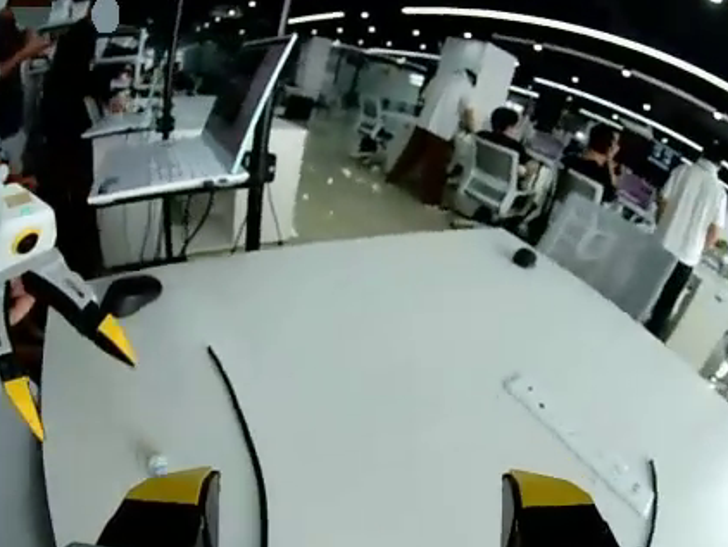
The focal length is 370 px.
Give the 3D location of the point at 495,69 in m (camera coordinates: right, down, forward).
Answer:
(1.703, -2.626, 3.965)

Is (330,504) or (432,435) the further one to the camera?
(432,435)

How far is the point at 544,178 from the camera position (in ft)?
10.247

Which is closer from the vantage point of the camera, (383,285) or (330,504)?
(330,504)

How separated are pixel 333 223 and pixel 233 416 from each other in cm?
233.7

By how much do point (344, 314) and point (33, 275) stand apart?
422 mm

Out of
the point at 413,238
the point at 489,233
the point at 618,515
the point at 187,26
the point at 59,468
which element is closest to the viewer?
the point at 59,468

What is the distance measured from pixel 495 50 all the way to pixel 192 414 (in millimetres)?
4982

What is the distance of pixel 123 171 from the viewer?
521 mm

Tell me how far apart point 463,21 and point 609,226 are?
15.518 feet

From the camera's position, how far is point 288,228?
88.97 inches

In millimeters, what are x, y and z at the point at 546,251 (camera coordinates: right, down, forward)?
(594, -80, 1093)

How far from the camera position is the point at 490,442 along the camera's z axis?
1.271ft

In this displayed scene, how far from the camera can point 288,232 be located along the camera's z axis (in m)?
2.273

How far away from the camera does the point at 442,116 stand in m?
3.236

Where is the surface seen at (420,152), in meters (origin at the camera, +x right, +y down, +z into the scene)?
(0.569, -1.219, 3.529)

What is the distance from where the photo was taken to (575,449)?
1.283 feet

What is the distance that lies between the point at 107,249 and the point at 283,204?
3.466 ft

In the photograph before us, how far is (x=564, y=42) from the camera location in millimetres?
3540

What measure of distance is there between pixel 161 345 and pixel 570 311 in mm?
800

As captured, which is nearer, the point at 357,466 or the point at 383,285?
the point at 357,466

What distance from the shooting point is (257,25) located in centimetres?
377.4

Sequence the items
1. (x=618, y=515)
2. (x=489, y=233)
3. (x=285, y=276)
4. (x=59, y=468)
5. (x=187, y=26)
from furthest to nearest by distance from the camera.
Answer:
(x=187, y=26)
(x=489, y=233)
(x=285, y=276)
(x=618, y=515)
(x=59, y=468)
